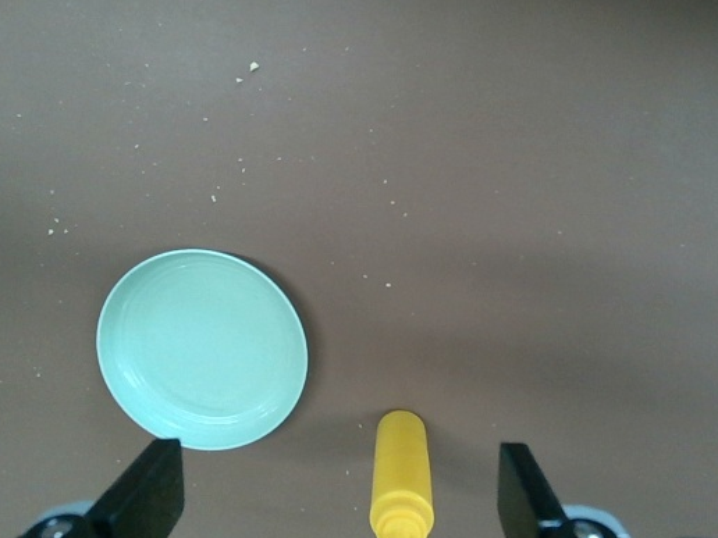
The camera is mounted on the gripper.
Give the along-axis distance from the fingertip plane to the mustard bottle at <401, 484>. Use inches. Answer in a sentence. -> The mustard bottle at <401, 484> lies ahead of the gripper tips, along the gripper axis, by 9.2 inches.
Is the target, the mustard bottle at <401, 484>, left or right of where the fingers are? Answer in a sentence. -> Aligning the TCP with the mustard bottle at <401, 484> requires a shift to the right.
